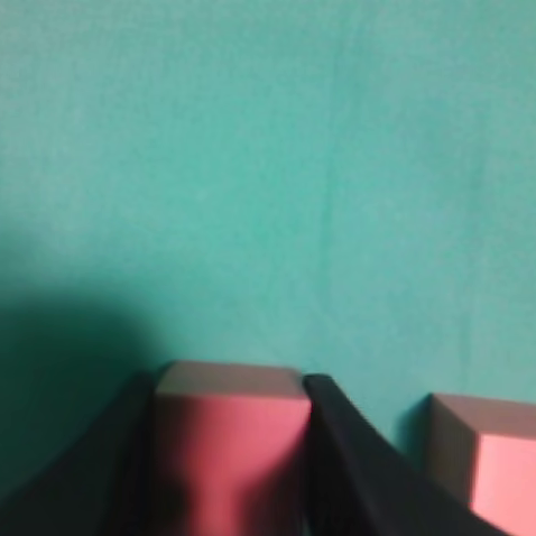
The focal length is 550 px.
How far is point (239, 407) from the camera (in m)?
0.100
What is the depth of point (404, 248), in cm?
13.5
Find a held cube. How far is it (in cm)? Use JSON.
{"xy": [230, 450], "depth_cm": 10.0}
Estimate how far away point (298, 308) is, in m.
0.136
